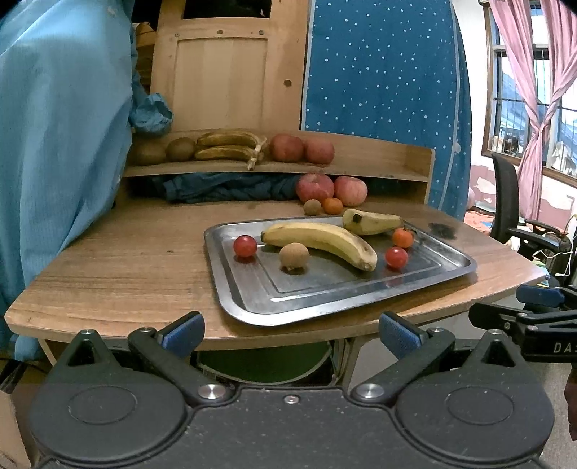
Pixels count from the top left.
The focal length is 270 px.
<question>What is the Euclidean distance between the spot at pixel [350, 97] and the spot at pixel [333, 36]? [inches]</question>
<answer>about 6.5 in</answer>
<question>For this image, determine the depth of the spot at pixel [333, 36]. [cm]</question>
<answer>about 48.6 cm</answer>
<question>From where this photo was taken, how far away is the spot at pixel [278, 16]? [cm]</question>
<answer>about 44.5 cm</answer>
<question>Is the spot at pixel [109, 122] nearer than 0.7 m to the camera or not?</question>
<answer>yes</answer>
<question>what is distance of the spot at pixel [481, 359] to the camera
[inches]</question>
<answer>about 2.5 in</answer>
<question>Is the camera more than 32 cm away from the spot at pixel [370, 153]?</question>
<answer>yes</answer>
